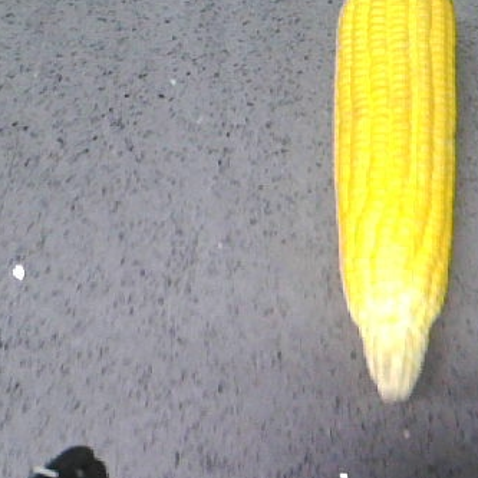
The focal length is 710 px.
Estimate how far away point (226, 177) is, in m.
0.316
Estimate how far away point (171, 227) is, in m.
0.306
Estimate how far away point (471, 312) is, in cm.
29.9
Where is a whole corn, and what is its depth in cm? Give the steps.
Pixel: (395, 160)
Edge pixels: (335, 186), (455, 186)
Size in pixels = 455 - 335 = 120 px
Real size ≈ 4.8 cm
Distance from the camera = focal length × real size / size in pixels = 710 × 4.8 / 120 = 28.4 cm
